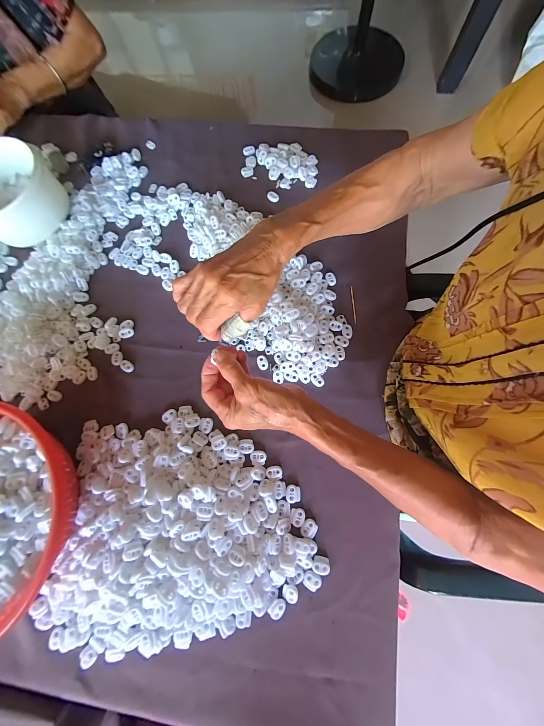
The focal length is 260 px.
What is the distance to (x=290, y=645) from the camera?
0.31 m

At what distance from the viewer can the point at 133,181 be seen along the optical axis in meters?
0.47

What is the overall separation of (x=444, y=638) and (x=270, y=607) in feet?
5.91

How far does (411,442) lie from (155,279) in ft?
1.50

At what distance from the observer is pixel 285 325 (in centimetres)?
38.7

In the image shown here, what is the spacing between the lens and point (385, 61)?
109.5cm

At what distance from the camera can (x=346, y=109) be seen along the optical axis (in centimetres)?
117.5

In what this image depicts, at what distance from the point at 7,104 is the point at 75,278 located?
15.74 inches

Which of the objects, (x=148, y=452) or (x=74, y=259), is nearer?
(x=148, y=452)

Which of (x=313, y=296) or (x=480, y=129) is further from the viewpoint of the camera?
(x=313, y=296)

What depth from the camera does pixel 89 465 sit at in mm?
351

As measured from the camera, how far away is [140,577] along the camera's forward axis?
0.30 meters

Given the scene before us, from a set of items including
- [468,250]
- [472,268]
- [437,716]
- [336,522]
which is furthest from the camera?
[437,716]

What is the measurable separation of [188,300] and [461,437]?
0.28 m

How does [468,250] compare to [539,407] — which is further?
[468,250]

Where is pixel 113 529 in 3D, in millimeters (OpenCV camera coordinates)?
(-195, 204, 314)

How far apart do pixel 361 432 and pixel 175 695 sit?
1.224 feet

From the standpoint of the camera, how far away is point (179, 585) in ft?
0.99

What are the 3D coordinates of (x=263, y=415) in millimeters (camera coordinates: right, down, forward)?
(-9, 50, 248)

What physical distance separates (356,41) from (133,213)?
1402 mm

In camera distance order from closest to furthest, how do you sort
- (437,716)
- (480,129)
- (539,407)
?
(539,407) → (480,129) → (437,716)

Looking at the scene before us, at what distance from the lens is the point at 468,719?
1080mm

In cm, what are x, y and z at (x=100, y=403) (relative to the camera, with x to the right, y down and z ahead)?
(-25.7, 6.1, 38.4)
